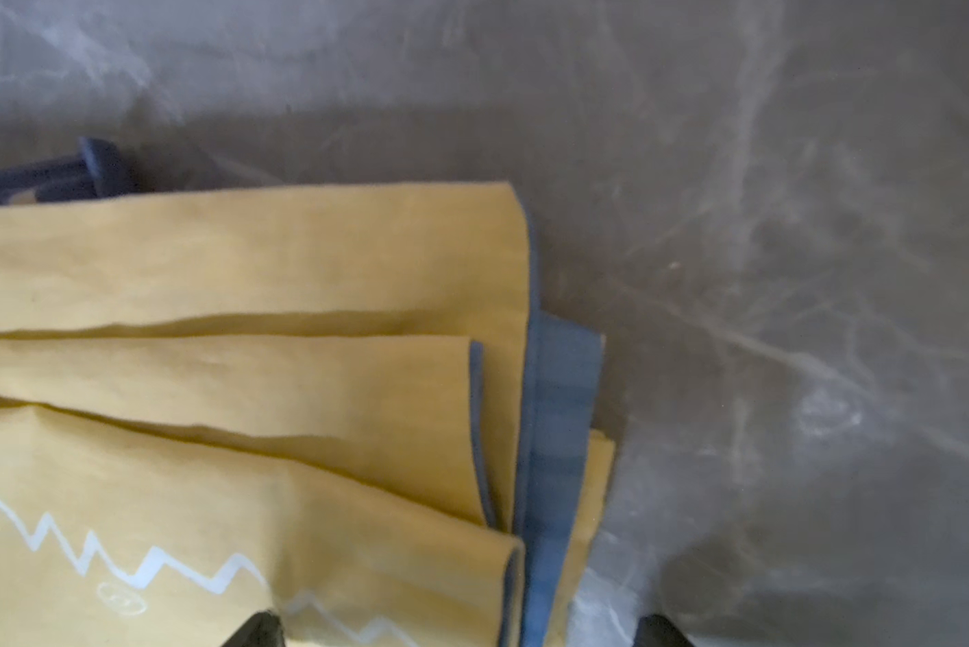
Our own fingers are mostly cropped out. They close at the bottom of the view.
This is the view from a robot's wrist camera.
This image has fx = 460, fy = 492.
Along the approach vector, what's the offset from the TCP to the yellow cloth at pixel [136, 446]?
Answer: Roughly 1.4 centimeters ahead of the tips.
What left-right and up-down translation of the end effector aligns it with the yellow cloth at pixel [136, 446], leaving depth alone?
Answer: Needs 6.4 centimeters to the left and 3.4 centimeters up to point at the yellow cloth at pixel [136, 446].
